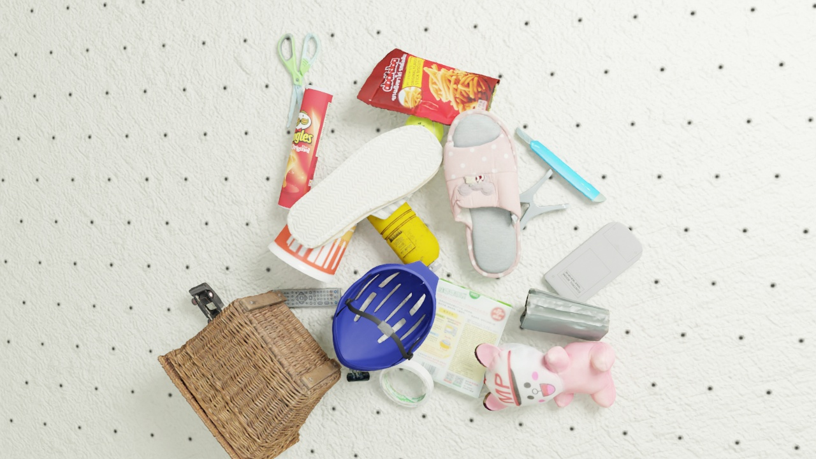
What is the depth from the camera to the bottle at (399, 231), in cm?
97.9
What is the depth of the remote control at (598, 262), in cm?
94.0
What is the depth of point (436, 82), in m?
0.92
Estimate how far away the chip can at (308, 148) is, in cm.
101.9
